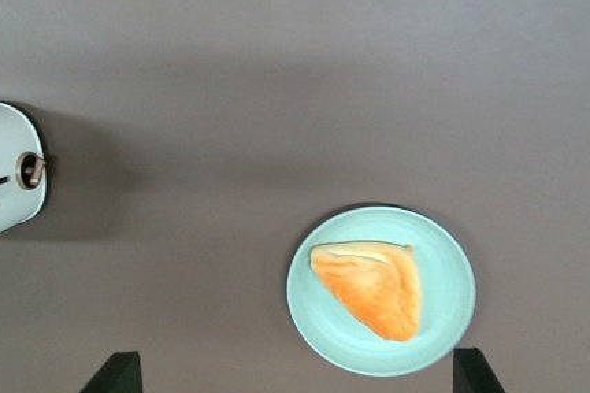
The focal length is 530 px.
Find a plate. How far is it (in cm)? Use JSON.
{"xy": [325, 323], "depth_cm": 58.9}
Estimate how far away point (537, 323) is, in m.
0.59
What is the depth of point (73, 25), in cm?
54.1
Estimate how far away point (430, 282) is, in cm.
57.2
